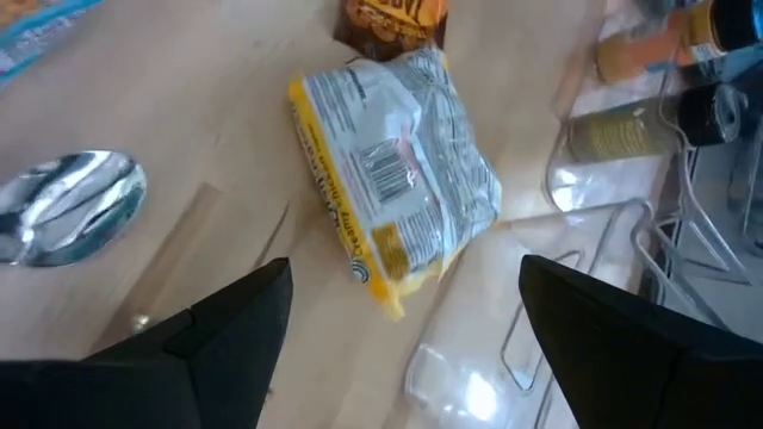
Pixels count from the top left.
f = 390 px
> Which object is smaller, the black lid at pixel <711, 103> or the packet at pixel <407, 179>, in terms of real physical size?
The black lid
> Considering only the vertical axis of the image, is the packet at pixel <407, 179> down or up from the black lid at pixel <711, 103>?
Down
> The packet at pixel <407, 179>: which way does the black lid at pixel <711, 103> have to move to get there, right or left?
Left
